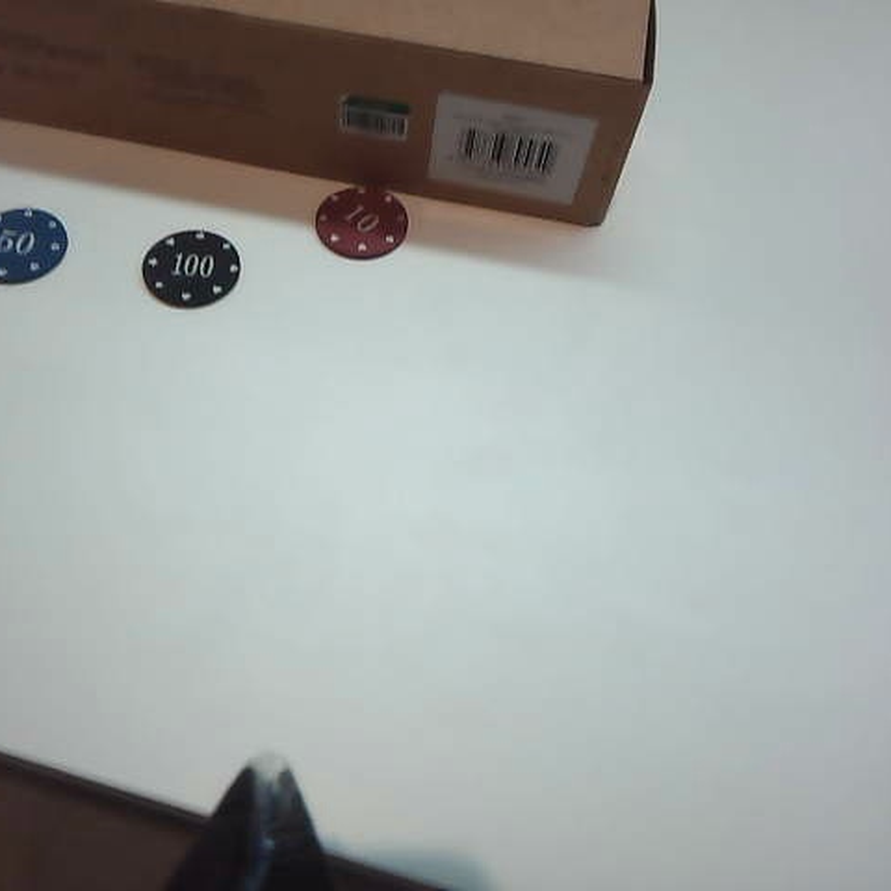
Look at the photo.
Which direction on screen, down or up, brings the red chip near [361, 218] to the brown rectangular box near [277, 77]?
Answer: up
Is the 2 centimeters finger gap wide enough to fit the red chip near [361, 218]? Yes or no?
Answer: no
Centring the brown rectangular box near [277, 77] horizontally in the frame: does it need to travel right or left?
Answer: right
